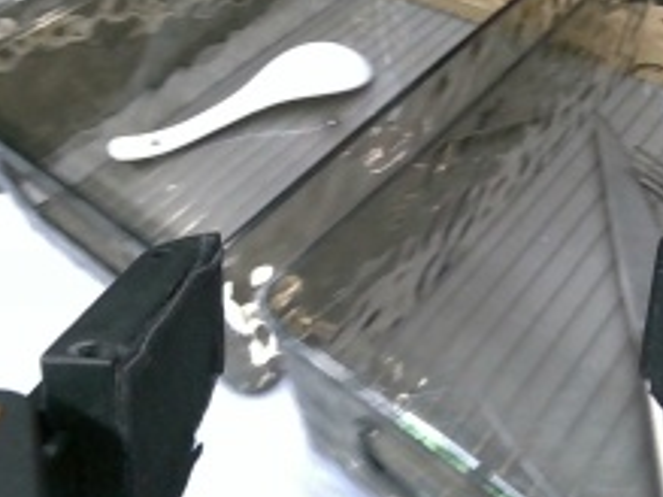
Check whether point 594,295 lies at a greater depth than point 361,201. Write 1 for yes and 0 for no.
1

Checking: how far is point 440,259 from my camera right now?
24.5 centimetres

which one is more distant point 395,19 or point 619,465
Point 395,19

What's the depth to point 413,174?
20.4 centimetres

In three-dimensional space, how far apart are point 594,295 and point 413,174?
9.0 centimetres

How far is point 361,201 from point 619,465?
11.4 centimetres

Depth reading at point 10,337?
26.4 centimetres

